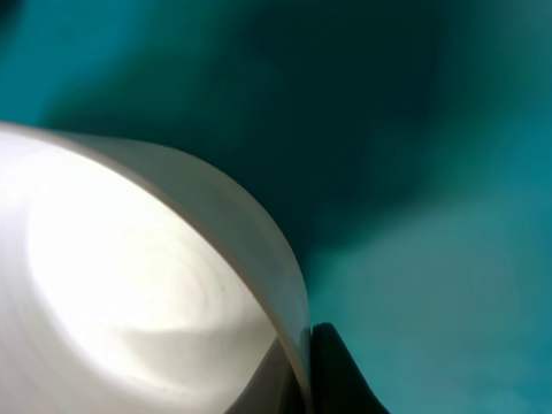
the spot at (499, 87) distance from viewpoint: 7.9cm
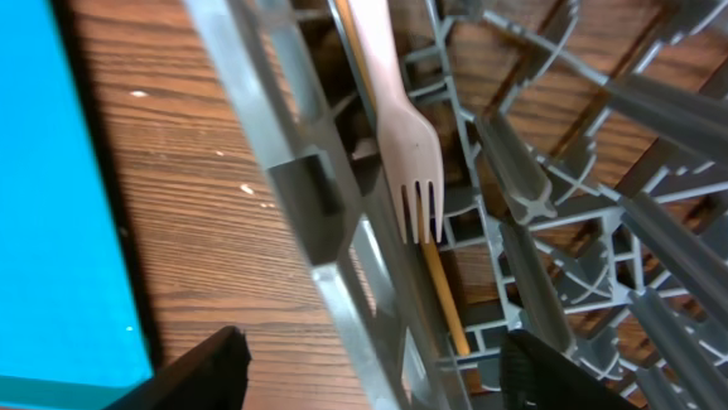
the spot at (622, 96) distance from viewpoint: 16.6cm
